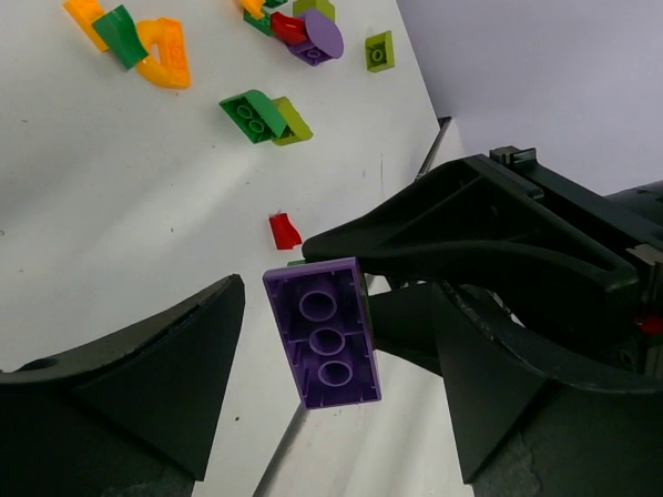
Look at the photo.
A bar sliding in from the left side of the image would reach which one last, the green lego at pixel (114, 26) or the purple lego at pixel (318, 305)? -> The purple lego
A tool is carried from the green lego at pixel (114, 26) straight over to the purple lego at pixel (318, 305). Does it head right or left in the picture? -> Right
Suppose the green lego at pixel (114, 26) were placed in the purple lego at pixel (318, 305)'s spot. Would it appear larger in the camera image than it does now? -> Yes
